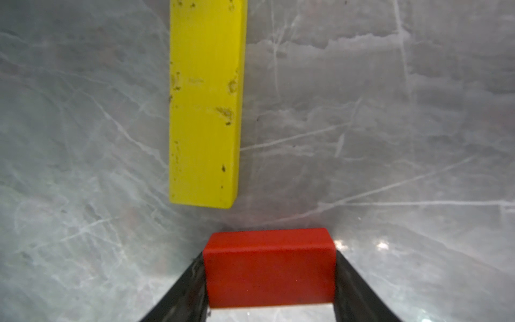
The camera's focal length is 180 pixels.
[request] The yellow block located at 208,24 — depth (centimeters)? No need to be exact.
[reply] 7 cm.
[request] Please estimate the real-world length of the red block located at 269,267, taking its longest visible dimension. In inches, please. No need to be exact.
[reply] 2 in.
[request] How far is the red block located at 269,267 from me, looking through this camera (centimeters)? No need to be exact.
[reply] 8 cm.
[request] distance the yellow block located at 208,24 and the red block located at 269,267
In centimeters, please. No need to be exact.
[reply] 10 cm.
